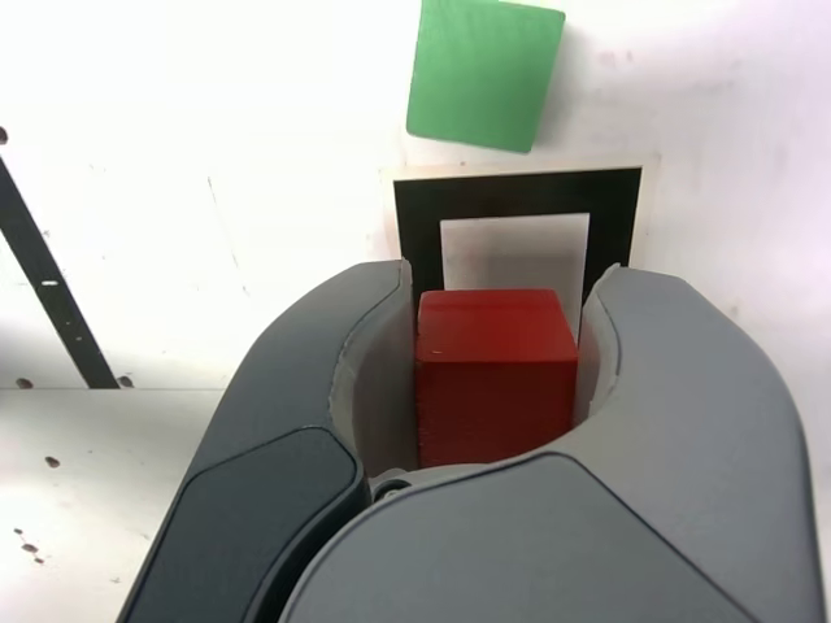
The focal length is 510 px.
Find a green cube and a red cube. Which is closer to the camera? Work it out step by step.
Green cube: at (486, 52), depth: about 14.4 cm
Red cube: at (495, 349), depth: about 12.4 cm
Compare the depths: 12.4 < 14.4
Closer to the camera: red cube
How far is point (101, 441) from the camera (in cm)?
31.2
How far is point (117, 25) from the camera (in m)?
0.187
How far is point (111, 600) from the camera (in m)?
0.419
